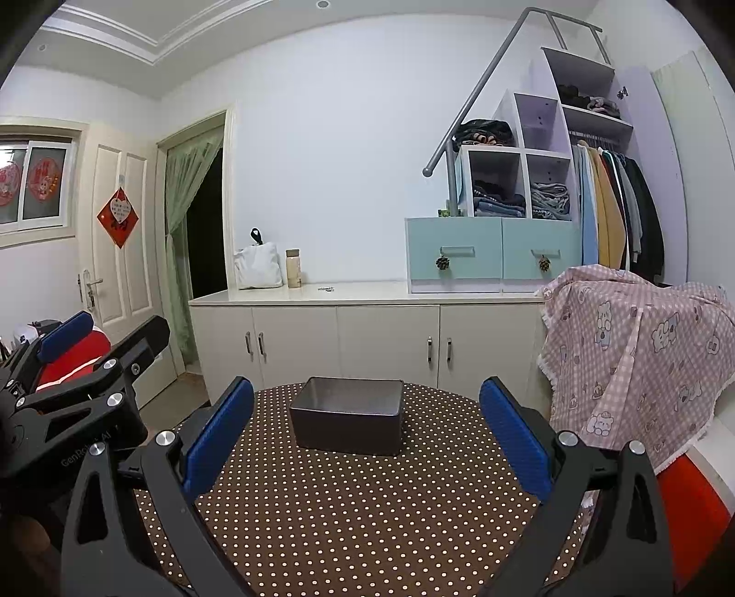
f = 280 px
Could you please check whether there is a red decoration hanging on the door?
Yes, a red diamond-shaped decoration hangs on the door.
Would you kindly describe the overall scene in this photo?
The photo shows a room with white walls, seen from between dark gripper arms with blue pads. A table with a dotted brown covering stands in front of a long row of white cabinets. Folded and hanging clothes fill the shelves on the right, and a door and a green curtain are on the left.
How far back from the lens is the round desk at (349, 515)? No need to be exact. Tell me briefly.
Maybe 9 in.
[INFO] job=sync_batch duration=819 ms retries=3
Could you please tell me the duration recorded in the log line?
The recorded duration is 819 ms.
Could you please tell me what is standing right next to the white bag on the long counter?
A tan bottle or jar.
